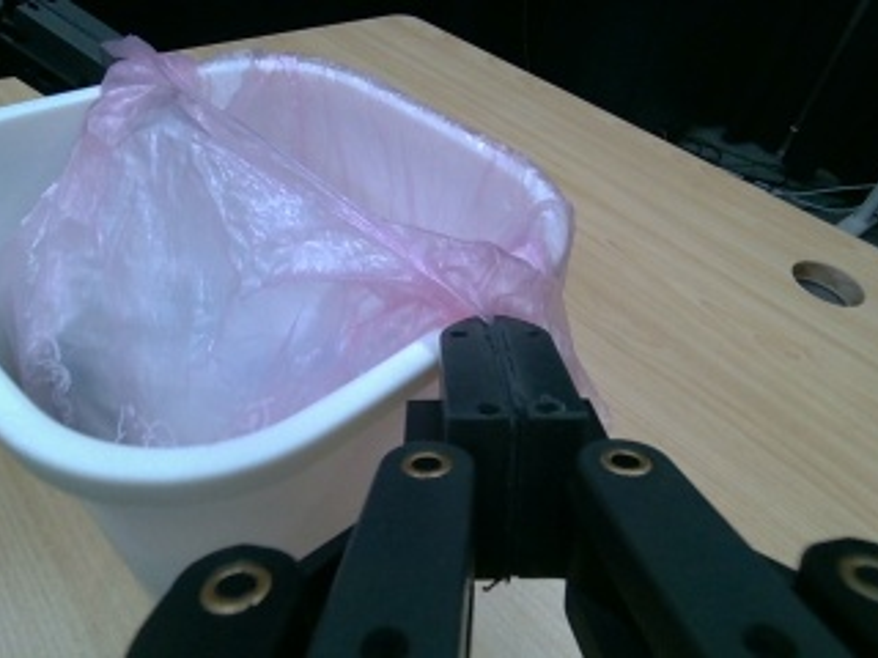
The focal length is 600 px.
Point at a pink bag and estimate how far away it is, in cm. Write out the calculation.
Position in the image: (240, 253)
Endpoints: (8, 245), (568, 234)
Size in the image = √((568 - 8)² + (245 - 234)²) = 560 px
Physical size ≈ 13.0 cm
Distance = focal length × physical size / size in the image = 600 × 13.0 / 560 = 13.9 cm
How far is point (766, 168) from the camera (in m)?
1.987
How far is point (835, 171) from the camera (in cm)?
192.3
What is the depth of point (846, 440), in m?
0.313
